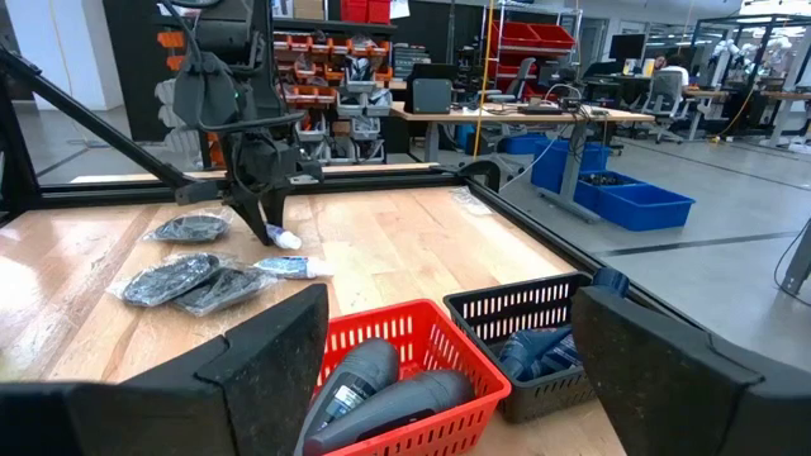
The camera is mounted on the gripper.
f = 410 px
What is the separation between the fingertips and the red basket located at x=435, y=347?
(a) 139mm
(b) 221mm
(b)
